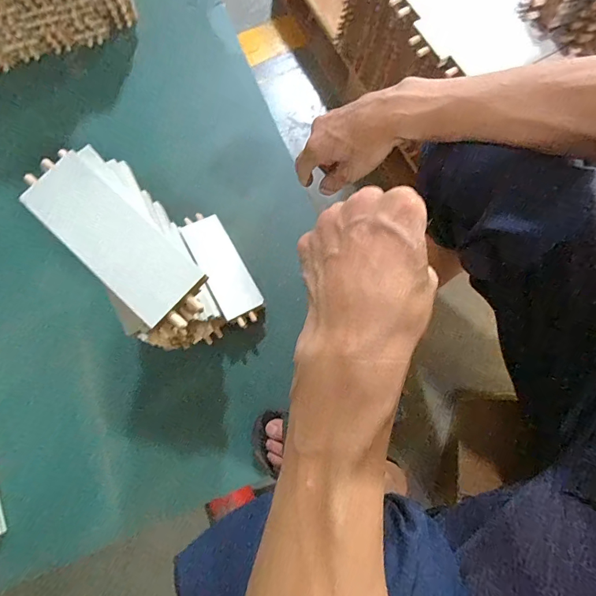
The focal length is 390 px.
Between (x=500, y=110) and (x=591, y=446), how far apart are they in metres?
0.293

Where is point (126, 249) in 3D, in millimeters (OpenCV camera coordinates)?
(-150, -42, 341)

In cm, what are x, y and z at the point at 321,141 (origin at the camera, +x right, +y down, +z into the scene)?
(2.4, -15.6, 39.1)

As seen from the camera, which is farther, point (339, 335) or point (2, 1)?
point (2, 1)

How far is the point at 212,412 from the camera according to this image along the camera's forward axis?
645 millimetres

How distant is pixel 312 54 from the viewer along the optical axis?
36.91 inches

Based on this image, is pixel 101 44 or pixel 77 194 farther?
pixel 101 44

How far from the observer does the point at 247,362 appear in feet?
2.170

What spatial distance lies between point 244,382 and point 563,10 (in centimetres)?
67.1

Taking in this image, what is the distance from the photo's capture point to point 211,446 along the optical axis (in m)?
0.631

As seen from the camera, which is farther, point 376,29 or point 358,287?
point 376,29

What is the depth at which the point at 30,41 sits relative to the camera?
0.760 meters

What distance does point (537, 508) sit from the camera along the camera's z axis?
1.121 feet

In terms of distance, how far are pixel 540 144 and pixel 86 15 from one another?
84.6cm

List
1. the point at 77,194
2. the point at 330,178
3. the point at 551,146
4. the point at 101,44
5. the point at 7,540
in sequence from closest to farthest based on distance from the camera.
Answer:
1. the point at 551,146
2. the point at 77,194
3. the point at 330,178
4. the point at 7,540
5. the point at 101,44

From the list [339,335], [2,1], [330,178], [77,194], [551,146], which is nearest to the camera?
[339,335]

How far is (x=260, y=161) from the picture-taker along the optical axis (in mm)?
761

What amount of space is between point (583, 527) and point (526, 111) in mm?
334

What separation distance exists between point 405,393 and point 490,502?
42.7cm

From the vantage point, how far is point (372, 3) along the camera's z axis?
0.615m

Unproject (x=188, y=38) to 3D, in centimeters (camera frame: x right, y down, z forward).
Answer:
(-22.2, -52.5, 79.3)

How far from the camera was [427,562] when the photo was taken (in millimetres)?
321

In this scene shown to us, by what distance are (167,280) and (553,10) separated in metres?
0.572
